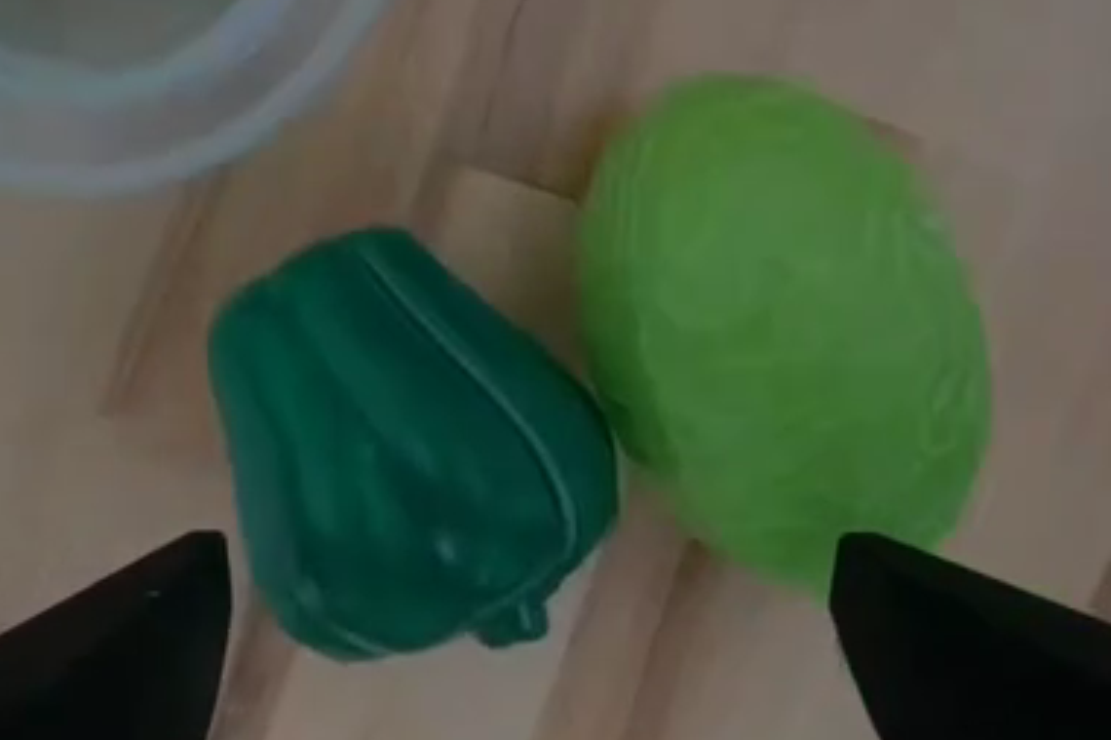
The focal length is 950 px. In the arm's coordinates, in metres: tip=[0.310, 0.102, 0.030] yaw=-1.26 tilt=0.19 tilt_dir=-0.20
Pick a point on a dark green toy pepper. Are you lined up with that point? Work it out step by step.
Dark green toy pepper: pixel (419, 437)
Spot straight below the gripper: (532, 578)
Offset right in the image ≈ -0.013 m
Offset up in the image ≈ 0.017 m
Image right, in the arm's axes = (cos(yaw), sin(yaw)) = (cos(-1.26), sin(-1.26)) = (0.306, -0.952)
Image up, in the arm's axes = (-sin(yaw), cos(yaw)) = (0.952, 0.306)
Move = offset right × image right + offset up × image up = -0.013 × (0.306, -0.952) + 0.017 × (0.952, 0.306) = (0.012, 0.018) m
New position = tip + move = (0.310, 0.102) + (0.012, 0.018) = (0.322, 0.120) m
Length of the move = √(0.012² + 0.018²) = 0.022 m
Lined up (within 0.02 m)? 0.022 ≥ 0.02, so no
